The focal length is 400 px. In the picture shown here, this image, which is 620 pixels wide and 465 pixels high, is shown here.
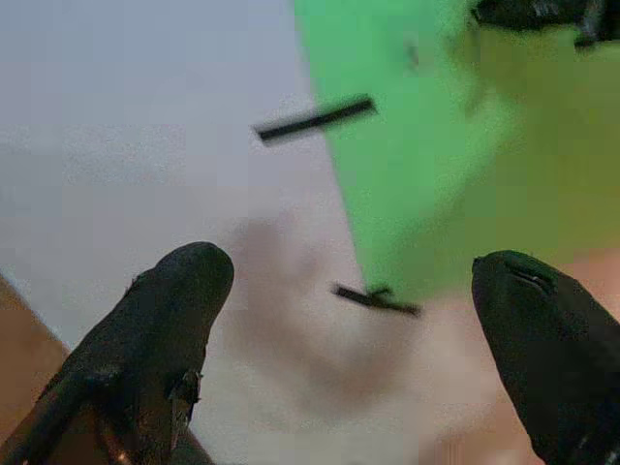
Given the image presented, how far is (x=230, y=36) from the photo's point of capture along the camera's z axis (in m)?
0.343

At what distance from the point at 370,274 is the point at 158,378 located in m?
0.423

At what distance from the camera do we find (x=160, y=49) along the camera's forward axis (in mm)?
342

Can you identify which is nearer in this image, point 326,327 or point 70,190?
point 70,190

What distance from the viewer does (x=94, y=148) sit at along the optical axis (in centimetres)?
37.6

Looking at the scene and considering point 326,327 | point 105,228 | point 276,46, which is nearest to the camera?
point 276,46

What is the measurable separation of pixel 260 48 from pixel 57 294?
13.63 inches

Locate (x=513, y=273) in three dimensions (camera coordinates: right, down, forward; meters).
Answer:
(0.042, 0.009, 0.084)

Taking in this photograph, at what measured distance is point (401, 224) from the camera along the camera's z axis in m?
0.448

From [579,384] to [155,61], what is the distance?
37.6 centimetres

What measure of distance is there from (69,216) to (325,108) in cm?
28.1

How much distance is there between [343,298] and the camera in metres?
0.491

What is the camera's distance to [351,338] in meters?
0.524

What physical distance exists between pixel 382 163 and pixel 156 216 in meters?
0.240

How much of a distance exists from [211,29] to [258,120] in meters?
0.085

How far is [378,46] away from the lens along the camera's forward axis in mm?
358

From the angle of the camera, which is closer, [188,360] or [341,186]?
[188,360]

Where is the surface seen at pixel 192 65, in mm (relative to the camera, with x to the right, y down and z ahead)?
(-106, -147, 351)

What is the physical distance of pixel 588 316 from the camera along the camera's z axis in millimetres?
68

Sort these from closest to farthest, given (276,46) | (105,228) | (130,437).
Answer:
(130,437), (276,46), (105,228)

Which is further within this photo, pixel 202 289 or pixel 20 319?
pixel 20 319

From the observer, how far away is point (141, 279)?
3.14 inches

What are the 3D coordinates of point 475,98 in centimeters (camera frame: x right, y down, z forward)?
(15.7, -13.0, 38.6)
